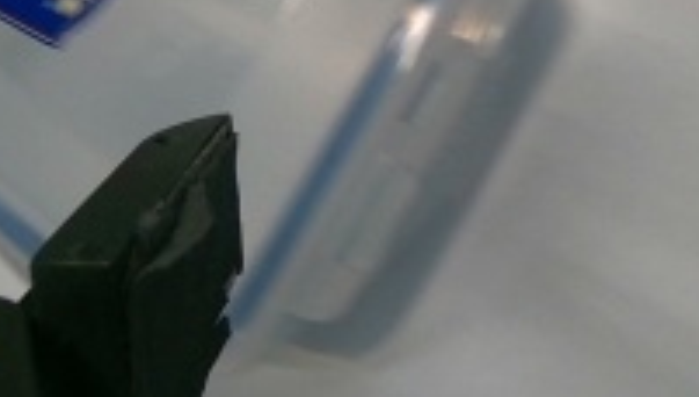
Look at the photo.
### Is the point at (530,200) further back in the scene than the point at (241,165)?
yes

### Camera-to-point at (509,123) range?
Around 189 mm.

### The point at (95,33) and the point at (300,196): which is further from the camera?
The point at (95,33) lies farther out.

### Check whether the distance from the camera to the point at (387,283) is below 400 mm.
yes

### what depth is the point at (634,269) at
The camera is 166 mm from the point at (634,269).

